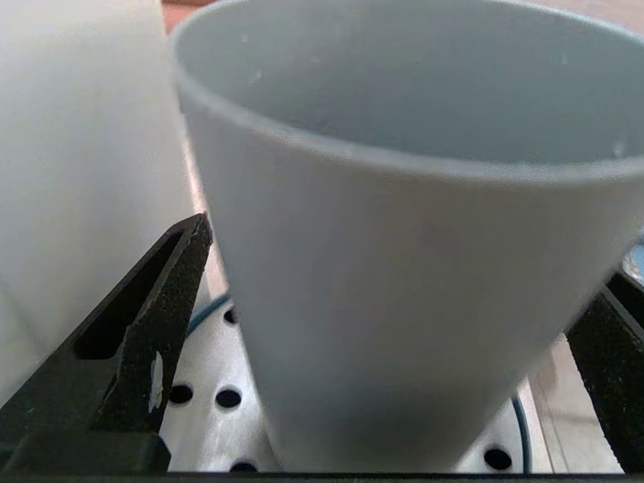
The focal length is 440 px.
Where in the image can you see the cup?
(426, 281)

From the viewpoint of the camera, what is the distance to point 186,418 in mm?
146

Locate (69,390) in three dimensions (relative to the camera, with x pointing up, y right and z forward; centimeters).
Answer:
(-2.5, -4.2, 7.4)

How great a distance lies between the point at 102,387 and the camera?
0.246ft

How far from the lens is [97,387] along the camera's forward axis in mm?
75

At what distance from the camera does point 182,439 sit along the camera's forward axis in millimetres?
141

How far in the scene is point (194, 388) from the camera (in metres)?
0.15

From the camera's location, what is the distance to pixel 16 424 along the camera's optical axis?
0.07 metres

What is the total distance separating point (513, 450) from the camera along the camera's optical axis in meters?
0.14

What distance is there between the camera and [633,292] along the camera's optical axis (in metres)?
0.09
